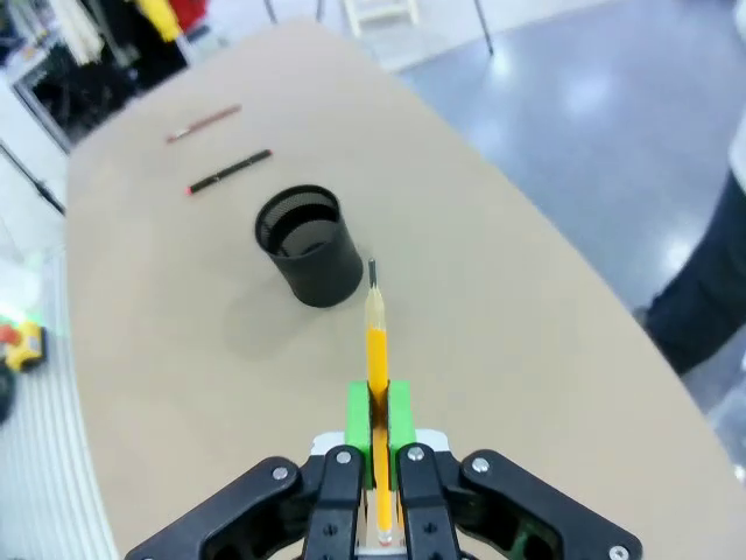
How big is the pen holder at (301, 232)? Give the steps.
Physical span ~ 12.6 cm
Opposite edges: (277, 193), (350, 295)
Span in the image = sqrt((350 - 277)**2 + (295 - 193)**2) = 125 px
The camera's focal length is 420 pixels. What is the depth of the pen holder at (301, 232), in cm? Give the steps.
Depth = focal length * physical span / span in the image = 420 * 12.6 / 125 = 42.3 cm
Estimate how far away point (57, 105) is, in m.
2.281
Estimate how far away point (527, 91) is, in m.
1.864
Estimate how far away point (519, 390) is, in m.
0.364
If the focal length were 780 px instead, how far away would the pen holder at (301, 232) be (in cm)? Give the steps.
Depth = focal length * physical span / span in the image = 780 * 12.6 / 125 = 78.6 cm
